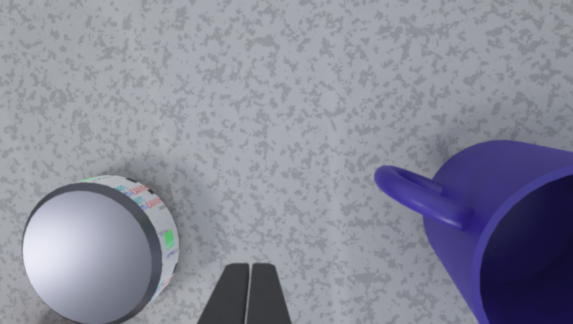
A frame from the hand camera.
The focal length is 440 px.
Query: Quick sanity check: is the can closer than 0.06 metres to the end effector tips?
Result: no
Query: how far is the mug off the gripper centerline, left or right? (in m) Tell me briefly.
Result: Roughly 0.139 metres to the right for the mug.
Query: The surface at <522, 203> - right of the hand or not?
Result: yes
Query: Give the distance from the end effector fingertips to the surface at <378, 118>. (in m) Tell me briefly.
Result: 0.150 metres in a straight line.
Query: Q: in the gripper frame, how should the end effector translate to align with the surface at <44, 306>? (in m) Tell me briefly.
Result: Roughly 0.151 metres to the left and 0.137 metres down.
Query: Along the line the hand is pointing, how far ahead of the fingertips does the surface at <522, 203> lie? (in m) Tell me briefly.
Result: 0.106 metres along the approach axis.
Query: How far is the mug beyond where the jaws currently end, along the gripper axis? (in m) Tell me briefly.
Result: About 0.098 metres, forward only.
